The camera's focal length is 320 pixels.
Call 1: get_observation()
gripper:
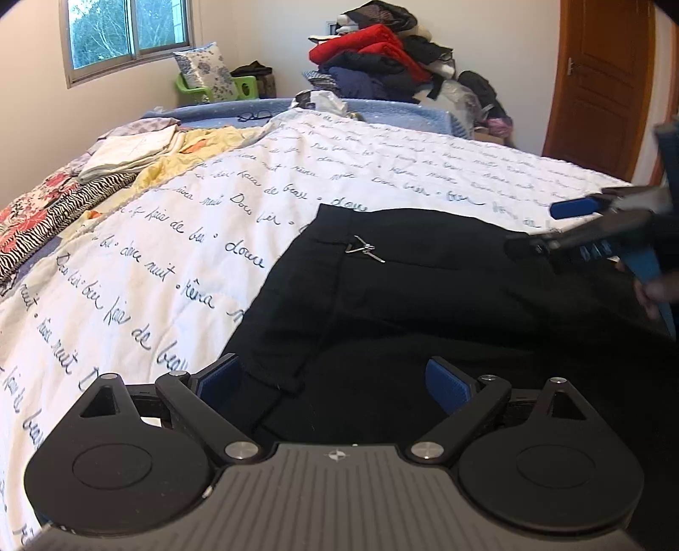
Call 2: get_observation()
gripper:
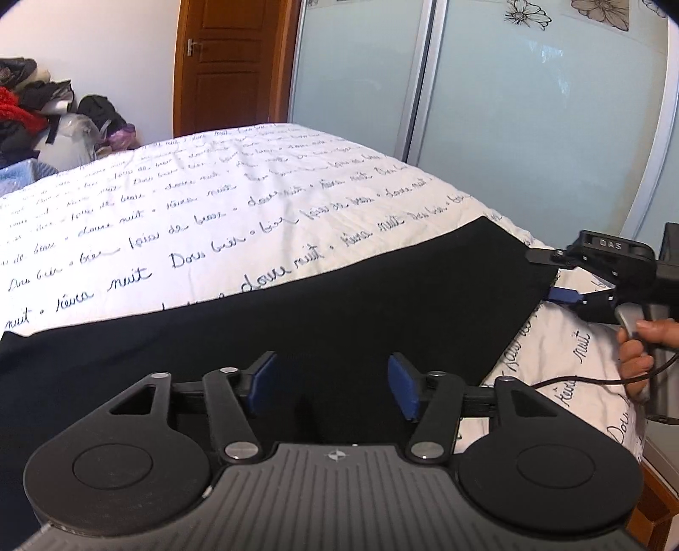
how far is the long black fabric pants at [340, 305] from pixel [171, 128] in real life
251.1 cm.
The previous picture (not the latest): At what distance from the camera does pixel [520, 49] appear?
151.5 cm.
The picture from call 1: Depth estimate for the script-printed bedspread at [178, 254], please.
30.7 cm.
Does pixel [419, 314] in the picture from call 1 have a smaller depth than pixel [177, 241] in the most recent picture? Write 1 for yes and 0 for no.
1
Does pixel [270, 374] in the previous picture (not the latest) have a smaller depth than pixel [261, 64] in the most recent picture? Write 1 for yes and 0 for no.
1
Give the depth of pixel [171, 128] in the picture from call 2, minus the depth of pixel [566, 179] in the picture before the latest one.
151.4 cm.
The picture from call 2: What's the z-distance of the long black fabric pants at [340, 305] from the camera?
24.3 cm.
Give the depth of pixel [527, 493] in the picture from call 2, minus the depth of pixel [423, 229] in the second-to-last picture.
-27.6 cm.
